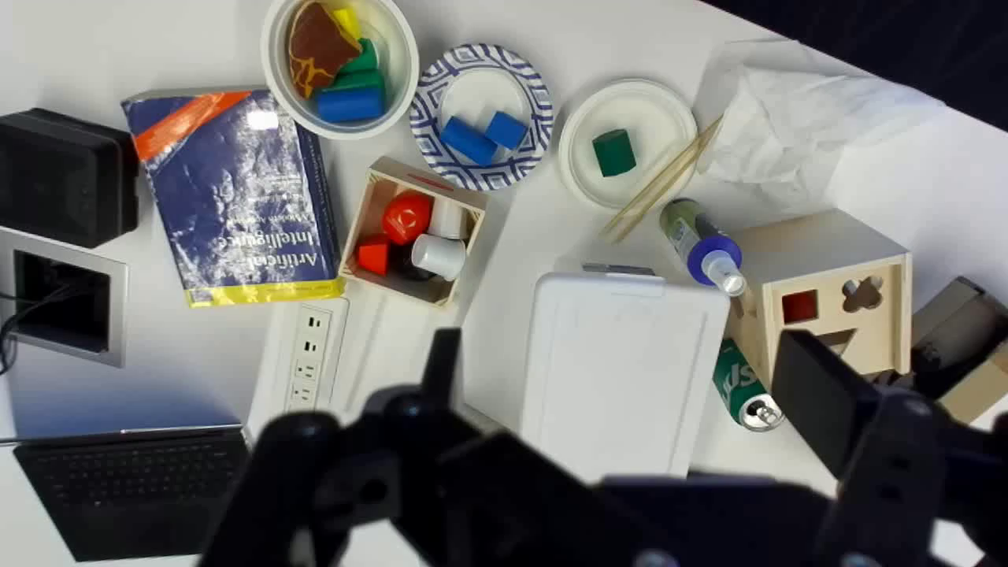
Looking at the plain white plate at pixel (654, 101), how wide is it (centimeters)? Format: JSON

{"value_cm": 15.1}

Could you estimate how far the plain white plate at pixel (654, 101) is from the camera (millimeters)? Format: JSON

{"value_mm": 634}

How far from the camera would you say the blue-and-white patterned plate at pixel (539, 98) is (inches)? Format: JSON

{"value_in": 24.2}

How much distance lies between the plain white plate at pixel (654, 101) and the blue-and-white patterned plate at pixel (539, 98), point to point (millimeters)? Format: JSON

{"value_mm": 129}

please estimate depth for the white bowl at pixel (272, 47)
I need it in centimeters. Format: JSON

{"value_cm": 57.1}

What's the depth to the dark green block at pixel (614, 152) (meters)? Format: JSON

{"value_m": 0.629}

